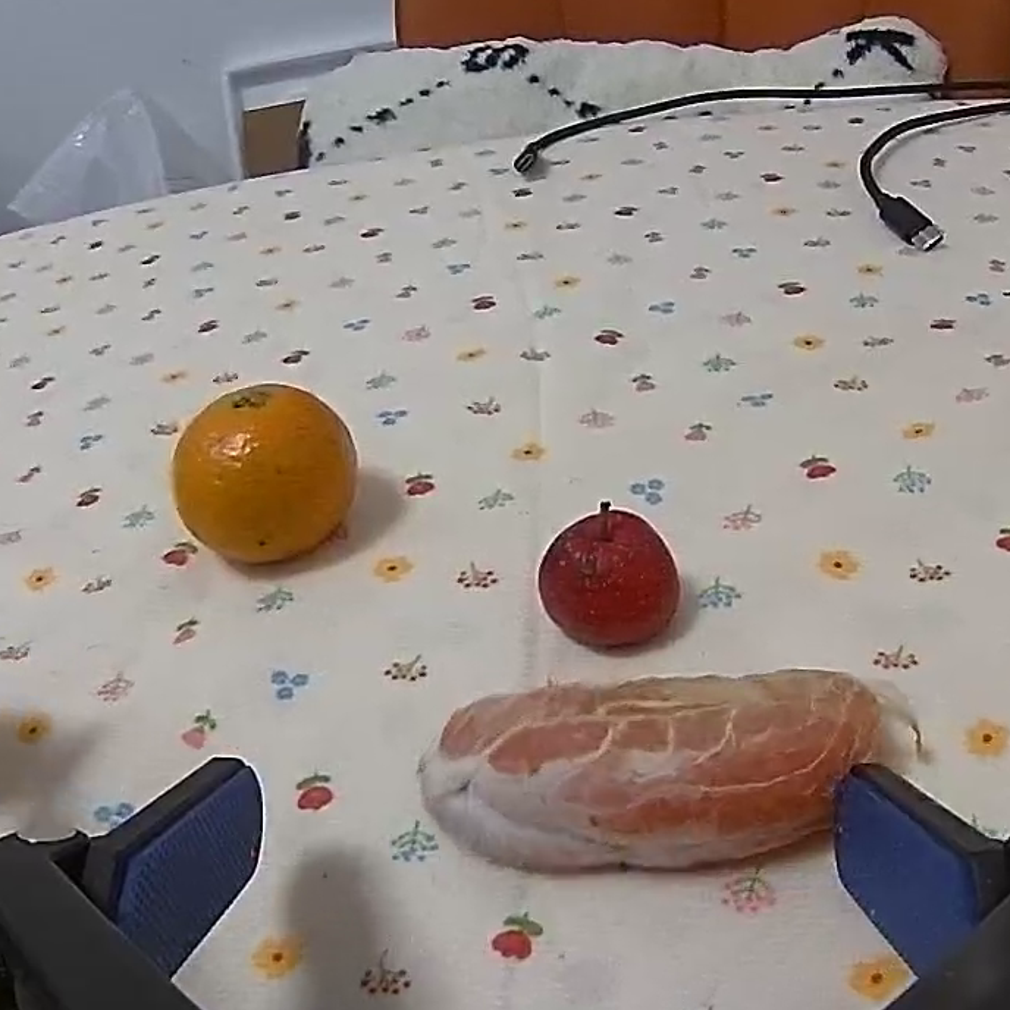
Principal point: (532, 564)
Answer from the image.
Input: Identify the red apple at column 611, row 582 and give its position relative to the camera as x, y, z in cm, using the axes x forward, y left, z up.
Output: [19.2, -1.2, -1.2]
